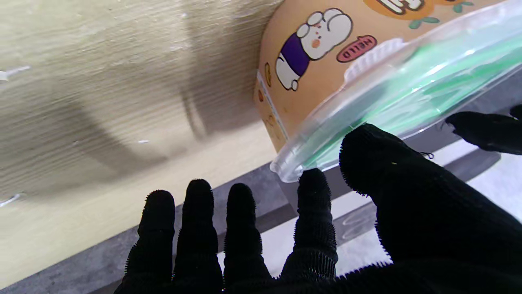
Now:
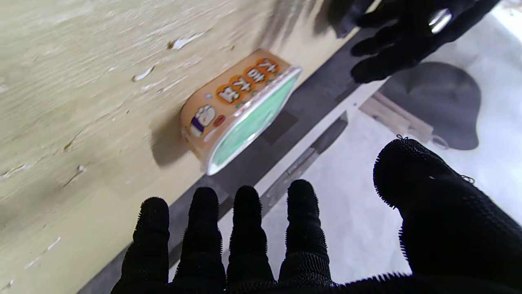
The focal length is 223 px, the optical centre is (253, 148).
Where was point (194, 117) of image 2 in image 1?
[292, 37]
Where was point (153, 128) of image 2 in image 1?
[197, 35]
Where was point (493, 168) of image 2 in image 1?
out of view
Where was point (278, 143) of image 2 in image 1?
hidden
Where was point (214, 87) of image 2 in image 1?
out of view
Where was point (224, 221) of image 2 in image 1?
[273, 234]
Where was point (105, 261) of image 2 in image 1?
[126, 226]
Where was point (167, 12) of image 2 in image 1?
out of view
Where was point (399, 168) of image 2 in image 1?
on the gripper
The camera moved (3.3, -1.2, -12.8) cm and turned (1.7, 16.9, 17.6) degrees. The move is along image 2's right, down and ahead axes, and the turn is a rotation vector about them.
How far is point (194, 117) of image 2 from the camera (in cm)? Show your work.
Same point in image 1: (292, 37)
Lens distortion: small
With the camera's turn undone = (292, 37) rotated by (-1.7, -16.9, -17.6) degrees = (192, 47)
Disparity in y = 47 − 117 = -70 px
Pixels from centre = 47 − 148 = -101 px
Depth = (focal length × move down − pixels from centre × move ahead) / disparity = (223 × (-1.2) − (-101) × (-12.8)) / (-70) = (-267.6 − 1292.8) / (-70) = -1560.4 / (-70) = 22.3 cm
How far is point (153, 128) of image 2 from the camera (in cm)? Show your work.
Same point in image 1: (197, 35)
Lens distortion: small
With the camera's turn undone = (197, 35) rotated by (-1.7, -16.9, -17.6) degrees = (84, 62)
Disparity in x = 84 − 153 = -69 px
Pixels from centre = 84 − 253 = -169 px
Depth = (focal length × move right − pixels from centre × move ahead) / disparity = (223 × 3.3 − (-169) × (-12.8)) / (-69) = (735.9 − 2163.2) / (-69) = -1427.3 / (-69) = 20.7 cm
